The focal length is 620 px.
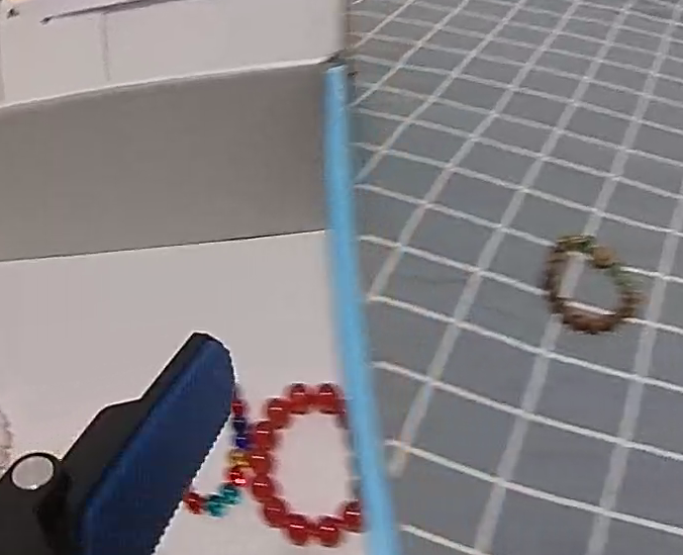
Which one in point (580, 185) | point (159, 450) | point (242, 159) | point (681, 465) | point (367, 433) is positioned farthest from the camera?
point (580, 185)

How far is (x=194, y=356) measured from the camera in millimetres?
110

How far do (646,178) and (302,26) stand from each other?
304mm

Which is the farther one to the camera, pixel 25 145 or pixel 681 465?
pixel 25 145

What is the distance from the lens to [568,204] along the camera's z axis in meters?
0.371

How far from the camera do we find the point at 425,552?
26.3 cm

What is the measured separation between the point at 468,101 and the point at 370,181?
0.114m

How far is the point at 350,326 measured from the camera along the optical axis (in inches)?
8.01

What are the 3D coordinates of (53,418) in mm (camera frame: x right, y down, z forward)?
(-168, 84, 325)

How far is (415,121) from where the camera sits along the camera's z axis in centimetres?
44.1

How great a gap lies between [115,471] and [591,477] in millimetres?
243

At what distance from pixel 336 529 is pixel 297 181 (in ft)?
0.609

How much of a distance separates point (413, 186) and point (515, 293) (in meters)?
0.105

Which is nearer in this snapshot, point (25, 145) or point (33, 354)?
point (25, 145)

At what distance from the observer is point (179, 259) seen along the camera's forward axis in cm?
38.2

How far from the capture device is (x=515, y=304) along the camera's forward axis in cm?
33.0

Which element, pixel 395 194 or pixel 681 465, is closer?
pixel 681 465

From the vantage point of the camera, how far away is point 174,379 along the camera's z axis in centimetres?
10.3

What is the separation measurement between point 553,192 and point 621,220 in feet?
0.159

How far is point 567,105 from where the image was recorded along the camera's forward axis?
17.15 inches

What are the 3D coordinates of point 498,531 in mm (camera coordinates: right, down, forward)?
(65, 118, 262)

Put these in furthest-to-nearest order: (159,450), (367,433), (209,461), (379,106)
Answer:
1. (379,106)
2. (209,461)
3. (367,433)
4. (159,450)

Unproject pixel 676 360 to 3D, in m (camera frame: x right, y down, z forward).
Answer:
(0.171, 0.049, 0.291)
